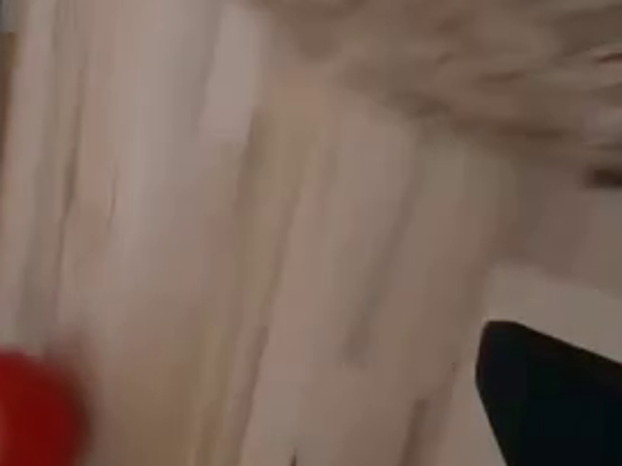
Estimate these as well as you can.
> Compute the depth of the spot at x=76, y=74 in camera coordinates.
32.6 cm
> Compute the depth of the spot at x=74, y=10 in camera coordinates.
32.3 cm
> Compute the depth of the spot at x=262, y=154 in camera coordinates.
28.8 cm
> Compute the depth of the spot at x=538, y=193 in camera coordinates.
24.6 cm
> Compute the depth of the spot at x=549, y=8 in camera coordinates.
22.6 cm
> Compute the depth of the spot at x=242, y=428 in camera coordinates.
30.2 cm
